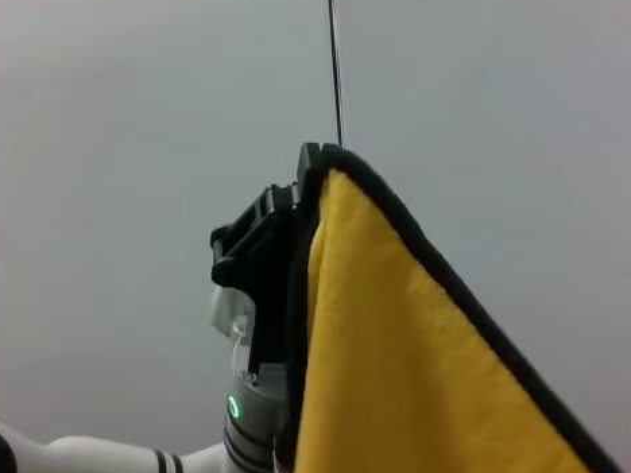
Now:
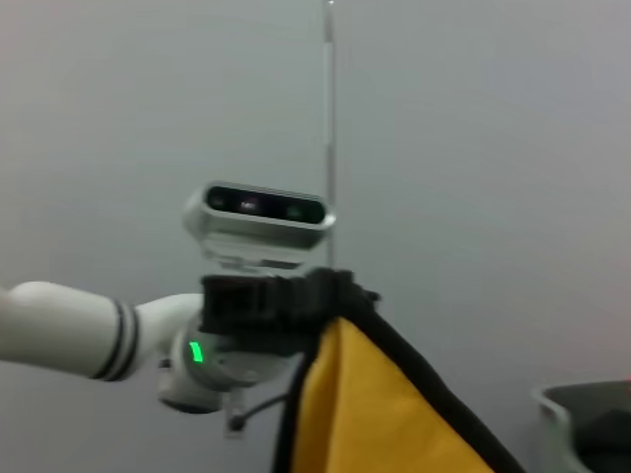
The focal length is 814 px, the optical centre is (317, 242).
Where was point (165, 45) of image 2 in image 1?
[183, 220]
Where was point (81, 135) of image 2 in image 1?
[104, 313]
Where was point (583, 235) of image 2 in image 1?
out of view
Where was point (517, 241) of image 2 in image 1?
[567, 392]
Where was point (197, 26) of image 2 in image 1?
[213, 199]
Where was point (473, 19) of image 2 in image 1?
[487, 168]
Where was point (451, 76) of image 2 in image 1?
[471, 224]
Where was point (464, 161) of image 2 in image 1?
[496, 308]
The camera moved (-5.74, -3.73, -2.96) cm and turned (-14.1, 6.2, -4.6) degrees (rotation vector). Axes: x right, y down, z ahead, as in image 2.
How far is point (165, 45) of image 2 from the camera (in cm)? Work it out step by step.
Same point in image 1: (183, 220)
Lens distortion: small
Without the rotation = (183, 220) rotated by (14.1, -6.2, 4.6) degrees = (94, -4)
Parallax in x = 94 - 165 = -71 px
Pixels from centre = 94 - 317 = -223 px
Depth = (focal length × move right - pixels from centre × move ahead) / parallax = (814 × (-5.74) - (-223) × (-2.96)) / (-71) = (-4672.36 - 660.08) / (-71) = -5332.44 / (-71) = 75.1 cm
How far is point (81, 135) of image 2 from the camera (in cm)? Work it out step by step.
Same point in image 1: (104, 313)
Lens distortion: small
Without the rotation = (104, 313) rotated by (14.1, -6.2, 4.6) degrees = (6, 88)
Parallax in x = 6 - 81 = -75 px
Pixels from centre = 6 - 317 = -311 px
Depth = (focal length × move right - pixels from centre × move ahead) / parallax = (814 × (-5.74) - (-311) × (-2.96)) / (-75) = (-4672.36 - 920.56) / (-75) = -5592.92 / (-75) = 74.6 cm
